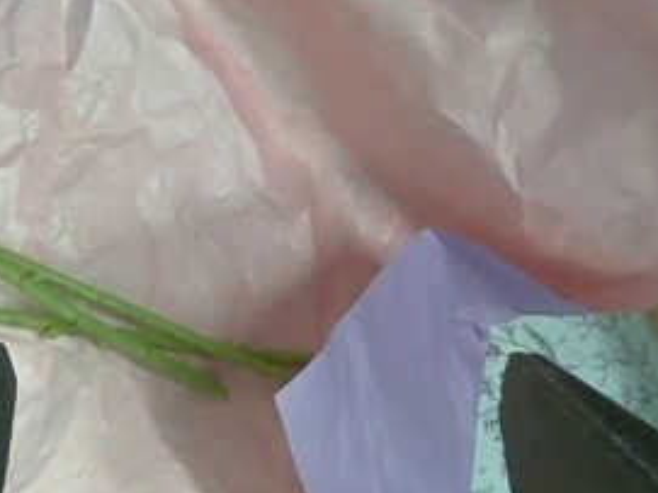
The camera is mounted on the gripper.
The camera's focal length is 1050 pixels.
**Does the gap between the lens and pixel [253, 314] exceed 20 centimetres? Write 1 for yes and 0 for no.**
1

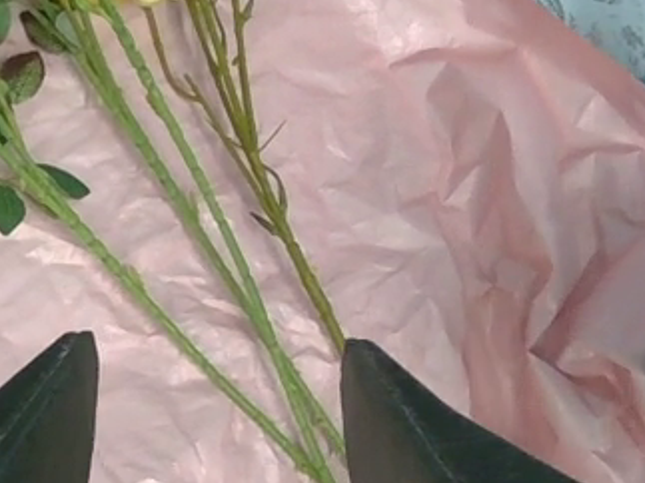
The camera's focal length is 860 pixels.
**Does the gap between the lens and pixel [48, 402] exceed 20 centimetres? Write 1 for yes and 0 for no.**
0

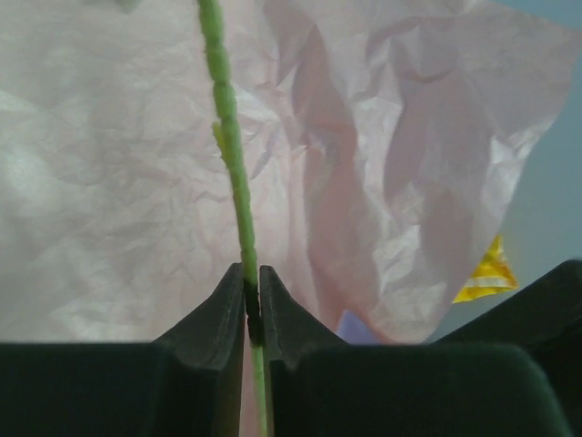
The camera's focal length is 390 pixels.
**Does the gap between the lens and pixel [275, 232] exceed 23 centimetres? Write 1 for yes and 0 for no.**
1

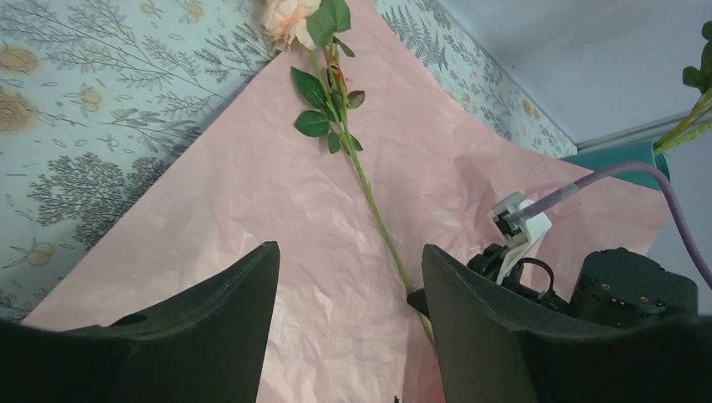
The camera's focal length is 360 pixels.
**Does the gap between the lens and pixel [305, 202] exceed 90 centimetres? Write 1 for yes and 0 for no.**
0

